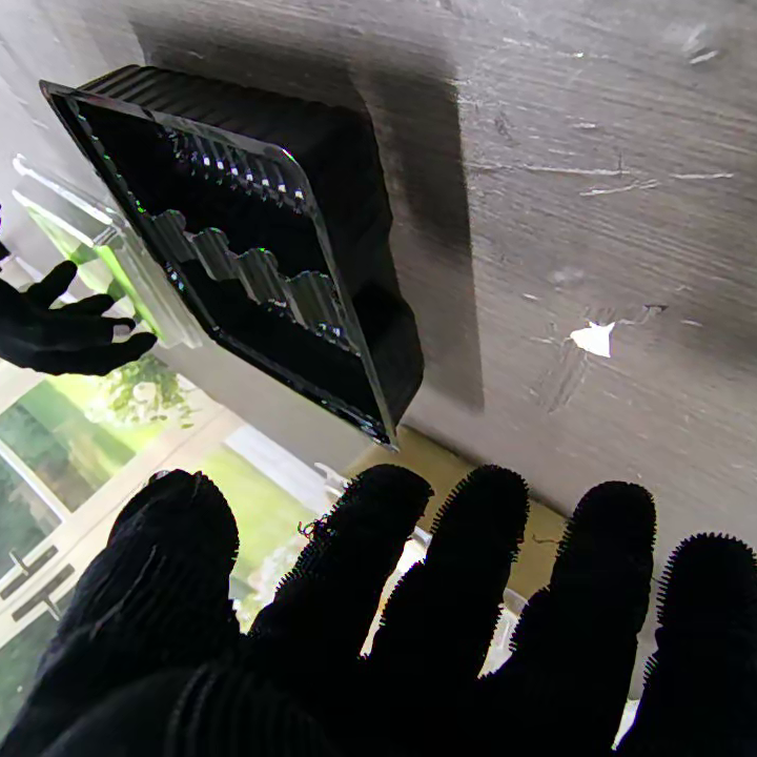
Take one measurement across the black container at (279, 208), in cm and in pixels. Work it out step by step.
Actual size ≈ 15.2 cm
Edge pixels: (182, 73), (407, 404)
Size in the image = √((407 − 182)² + (404 − 73)²) = 400 px
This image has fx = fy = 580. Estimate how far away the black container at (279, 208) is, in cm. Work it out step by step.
Depth = focal length × actual size ÷ size in the image = 580 × 15.2 ÷ 400 = 22.0 cm
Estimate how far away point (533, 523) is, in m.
0.29
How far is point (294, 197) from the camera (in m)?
0.22
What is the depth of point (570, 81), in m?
0.12
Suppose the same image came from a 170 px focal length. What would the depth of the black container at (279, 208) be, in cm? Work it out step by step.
Depth = focal length × actual size ÷ size in the image = 170 × 15.2 ÷ 400 = 6.5 cm
